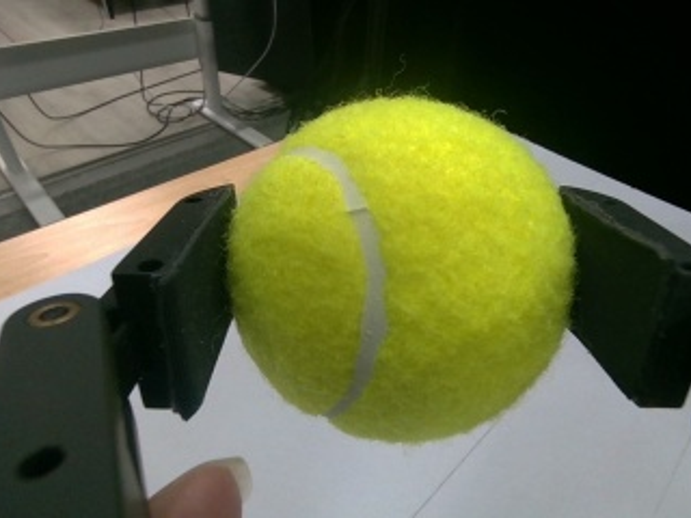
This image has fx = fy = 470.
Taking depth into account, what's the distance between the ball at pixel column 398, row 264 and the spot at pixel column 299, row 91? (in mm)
Roughly 2047 millimeters.

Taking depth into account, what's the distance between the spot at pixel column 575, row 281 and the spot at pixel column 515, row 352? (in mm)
Roughly 23 millimeters.

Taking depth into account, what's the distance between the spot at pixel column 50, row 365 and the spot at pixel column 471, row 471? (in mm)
Roughly 254 millimeters.

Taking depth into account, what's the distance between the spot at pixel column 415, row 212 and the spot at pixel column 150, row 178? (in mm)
Roughly 1863 millimeters.

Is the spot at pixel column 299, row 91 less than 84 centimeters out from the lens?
No.

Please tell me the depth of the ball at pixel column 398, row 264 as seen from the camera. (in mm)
Roughly 81 millimeters.

